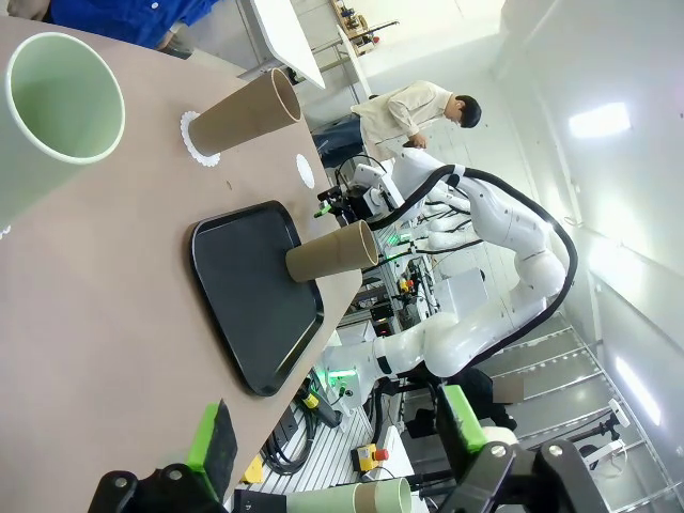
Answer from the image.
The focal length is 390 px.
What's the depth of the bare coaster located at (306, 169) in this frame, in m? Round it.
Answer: 0.99 m
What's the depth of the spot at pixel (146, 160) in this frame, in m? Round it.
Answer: 0.43 m
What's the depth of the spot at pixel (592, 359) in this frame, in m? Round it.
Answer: 3.78 m
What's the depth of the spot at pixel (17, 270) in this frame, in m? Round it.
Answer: 0.24 m
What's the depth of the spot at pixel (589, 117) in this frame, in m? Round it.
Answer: 2.86 m
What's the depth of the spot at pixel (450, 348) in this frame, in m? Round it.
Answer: 0.91 m
